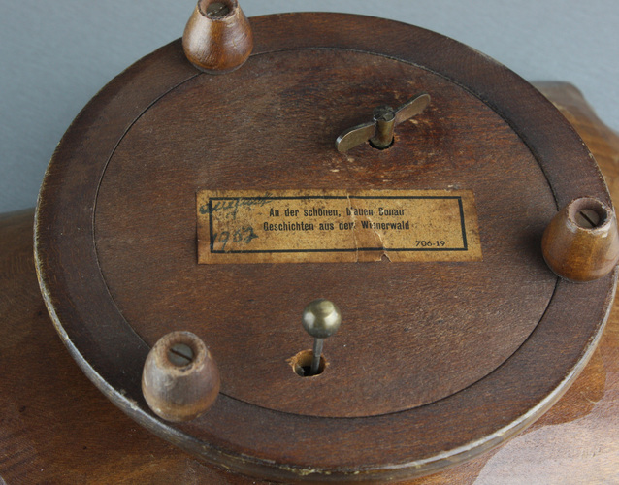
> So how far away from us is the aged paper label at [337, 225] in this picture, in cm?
Roughly 40.3 cm
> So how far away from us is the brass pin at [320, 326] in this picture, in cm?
Roughly 35.3 cm
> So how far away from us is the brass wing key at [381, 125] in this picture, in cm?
Roughly 41.1 cm
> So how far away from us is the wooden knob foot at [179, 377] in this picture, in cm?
Roughly 34.6 cm
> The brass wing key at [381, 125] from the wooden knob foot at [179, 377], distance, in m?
Roughly 0.108 m
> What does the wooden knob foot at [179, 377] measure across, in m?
Roughly 0.022 m
